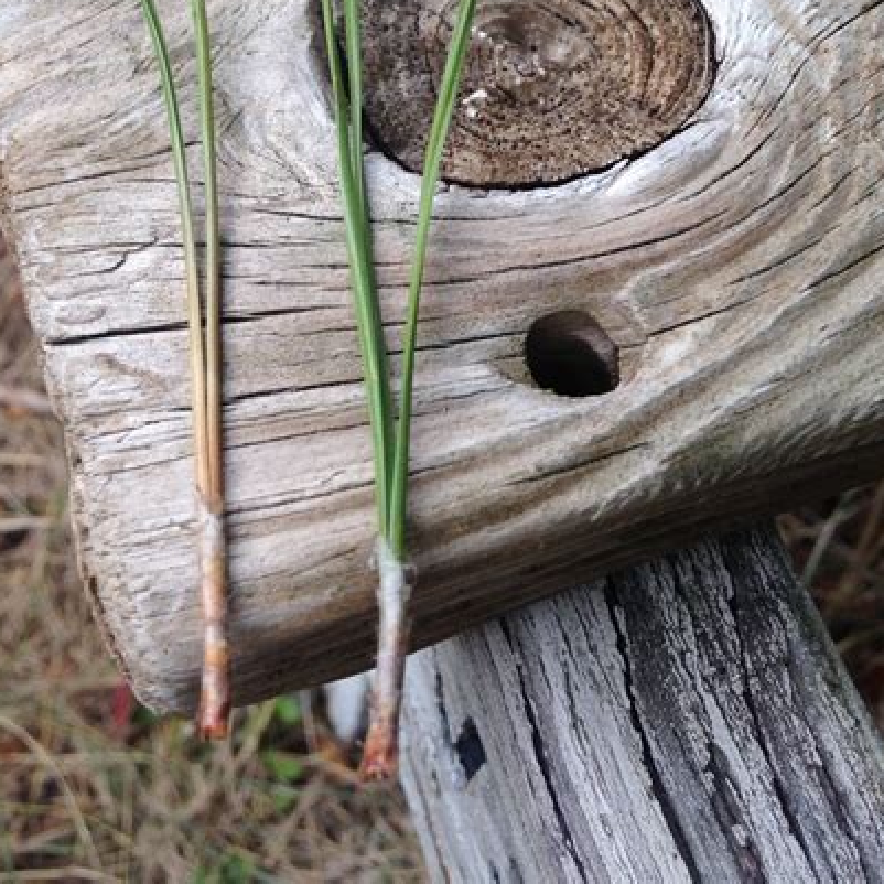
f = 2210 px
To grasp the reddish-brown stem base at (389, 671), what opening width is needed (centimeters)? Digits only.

0.3

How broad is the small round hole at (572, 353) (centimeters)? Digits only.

1.4

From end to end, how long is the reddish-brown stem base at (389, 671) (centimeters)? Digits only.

2.7

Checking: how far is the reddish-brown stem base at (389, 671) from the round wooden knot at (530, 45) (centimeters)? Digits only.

8.8

